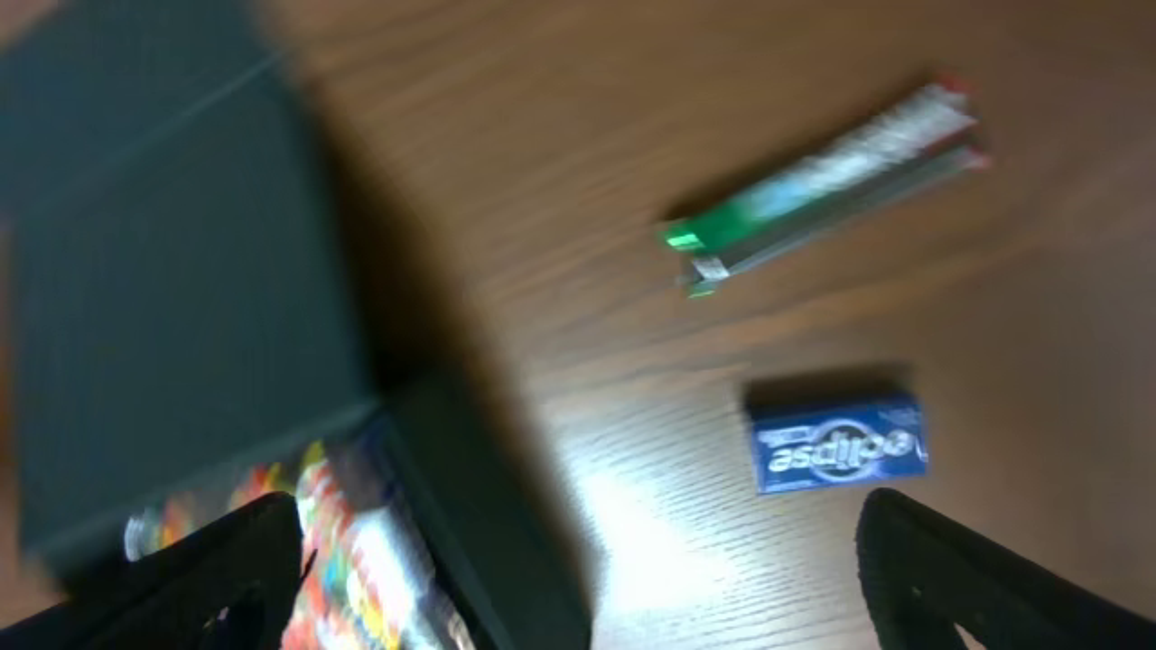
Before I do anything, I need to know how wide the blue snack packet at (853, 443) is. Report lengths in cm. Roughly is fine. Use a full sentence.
To fit around the blue snack packet at (853, 443), the fingers should spread 4 cm.

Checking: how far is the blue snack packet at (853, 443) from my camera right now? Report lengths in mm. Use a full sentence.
The z-distance from the camera to the blue snack packet at (853, 443) is 268 mm.

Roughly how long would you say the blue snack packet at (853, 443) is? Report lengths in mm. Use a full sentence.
Measured along its longest side, the blue snack packet at (853, 443) is about 75 mm.

